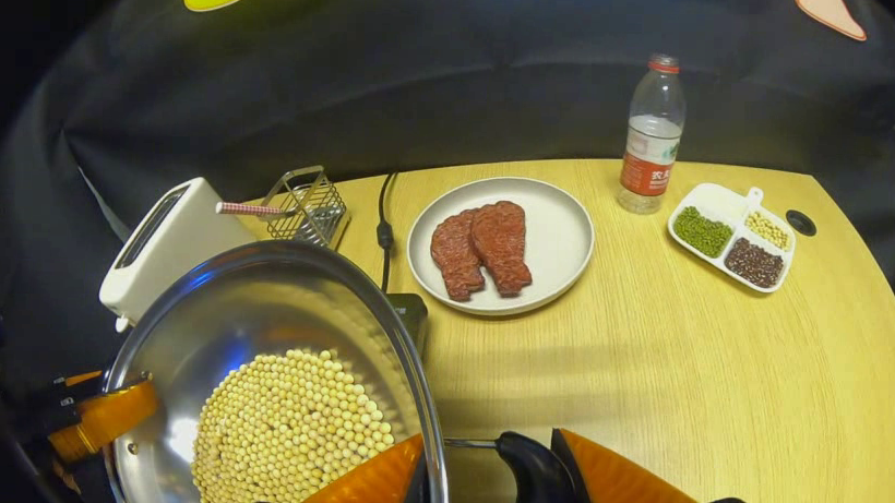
- For the plate at 557,217 to end up at the divided bean tray at 717,201, does it shift right or left?
[1] left
[2] right
- [2] right
- camera fixed. does the red label at 644,179 move left or right to get centred horizontally?
[1] right
[2] left
- [2] left
- With the gripper fingers opening to 0.11 m, is the plate at 557,217 narrow enough to fit between them?
[1] No
[2] Yes
- [1] No
